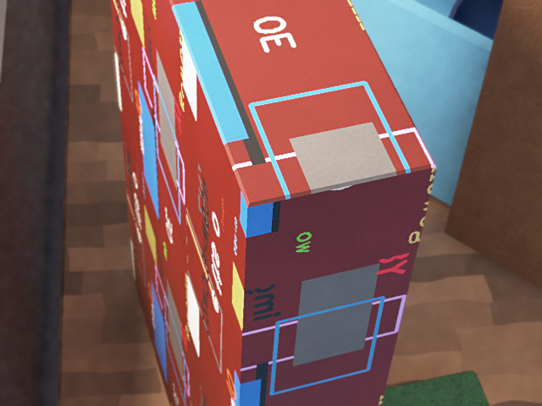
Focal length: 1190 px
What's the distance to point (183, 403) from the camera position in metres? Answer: 0.539 m
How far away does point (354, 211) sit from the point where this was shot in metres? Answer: 0.322 m
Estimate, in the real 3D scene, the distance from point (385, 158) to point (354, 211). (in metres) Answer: 0.017 m
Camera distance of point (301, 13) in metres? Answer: 0.352 m
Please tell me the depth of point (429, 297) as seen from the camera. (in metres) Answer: 0.650 m
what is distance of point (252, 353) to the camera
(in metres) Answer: 0.363 m
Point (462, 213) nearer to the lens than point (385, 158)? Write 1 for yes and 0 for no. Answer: 0
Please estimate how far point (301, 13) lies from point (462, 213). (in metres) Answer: 0.323 m
